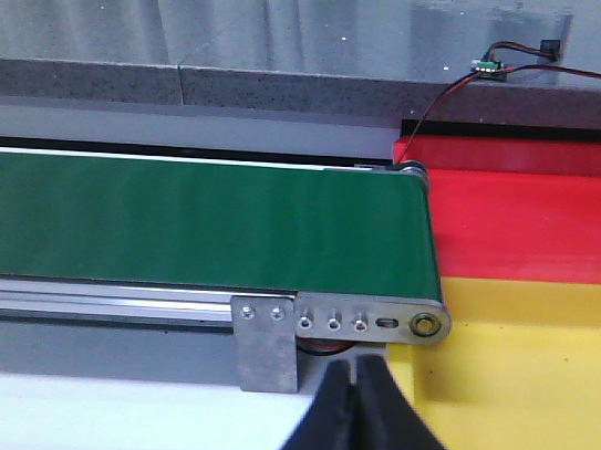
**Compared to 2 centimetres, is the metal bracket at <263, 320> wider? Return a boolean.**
true

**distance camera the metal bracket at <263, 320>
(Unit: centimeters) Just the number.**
29.1

